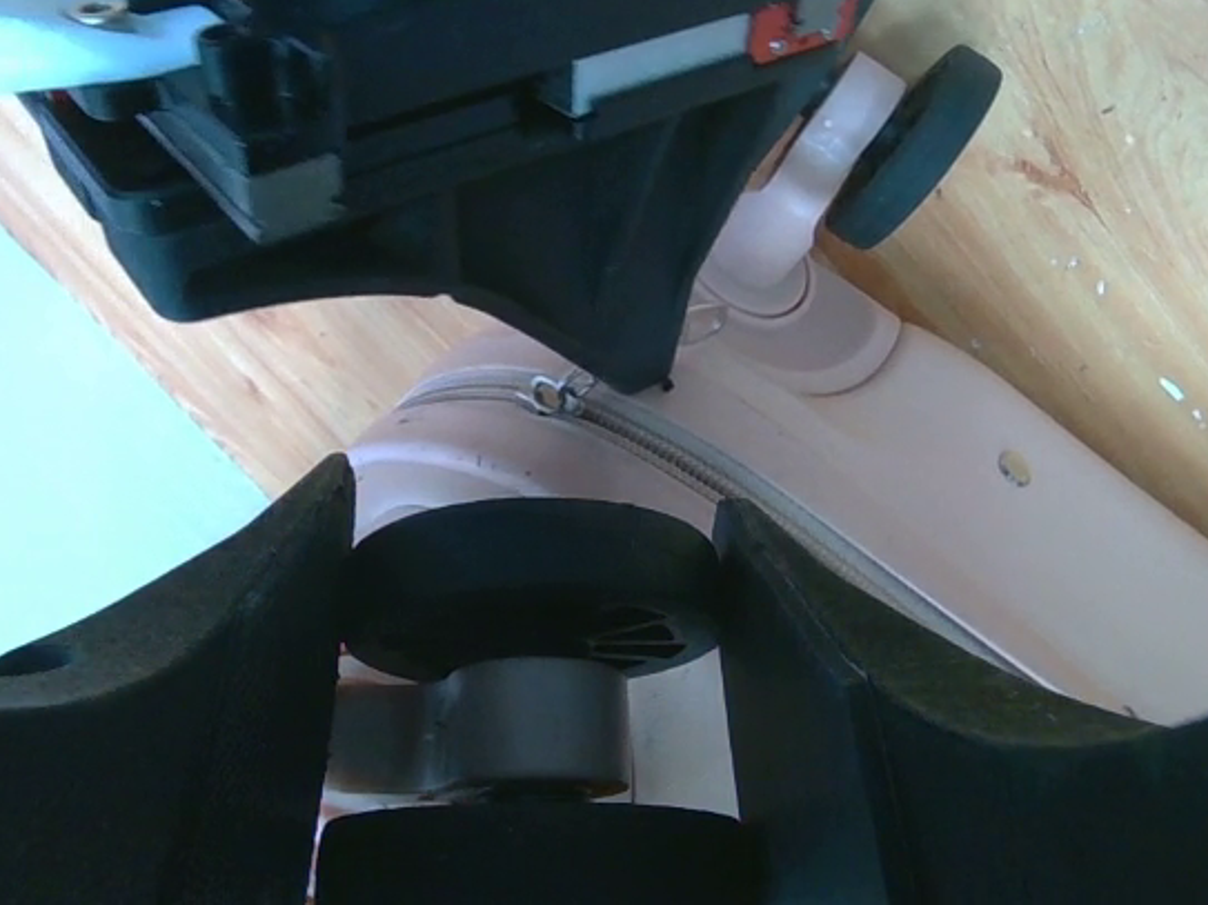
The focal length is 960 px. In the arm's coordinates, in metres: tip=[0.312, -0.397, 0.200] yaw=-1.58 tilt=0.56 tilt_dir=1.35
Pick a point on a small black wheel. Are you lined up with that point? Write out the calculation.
Small black wheel: at (535, 612)
Where the gripper would land: (555, 500)
Offset right in the picture: about 0.014 m (measured parallel to the ground, though from here the point appears left of the landing spot)
Offset up in the picture: about 0.014 m (measured parallel to the ground, though from here the point appears below the landing spot)
Picture right, in the arm's axes = (cos(yaw), sin(yaw)) = (cos(-1.58), sin(-1.58)) = (-0.009, -1.000)
Picture up, in the arm's axes = (-sin(yaw), cos(yaw)) = (1.000, -0.009)
Move = offset right * picture right + offset up * picture up = 0.014 * (-0.009, -1.000) + 0.014 * (1.000, -0.009) = (0.014, -0.014) m
Goal = tip + move = (0.312, -0.397) + (0.014, -0.014) = (0.326, -0.411) m
Distance to move = sqrt(0.014^2 + (-0.014)^2) = 0.01980 m
Lined up (within 0.02 m)? 0.01980 < 0.02, so yes
